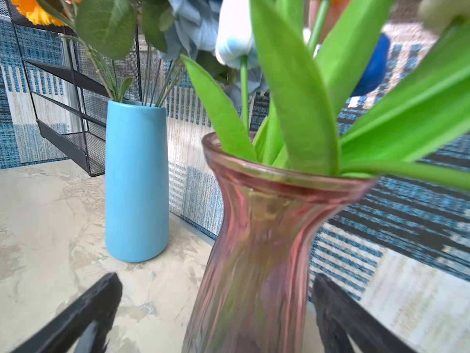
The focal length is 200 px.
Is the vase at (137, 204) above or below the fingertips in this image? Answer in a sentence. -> The vase at (137, 204) appears above the fingertips in the image.
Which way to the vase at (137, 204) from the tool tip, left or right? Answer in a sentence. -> To reach the vase at (137, 204), the hand has to go left.
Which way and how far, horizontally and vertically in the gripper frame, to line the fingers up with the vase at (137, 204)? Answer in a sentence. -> To line the gripper up with the vase at (137, 204) in its own frame, it should move 10.3 cm left and 6.8 cm down.
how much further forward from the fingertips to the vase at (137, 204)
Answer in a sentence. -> The approach depth from the fingertips to the vase at (137, 204) is about 16.3 cm.
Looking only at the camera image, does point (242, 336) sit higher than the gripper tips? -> No.
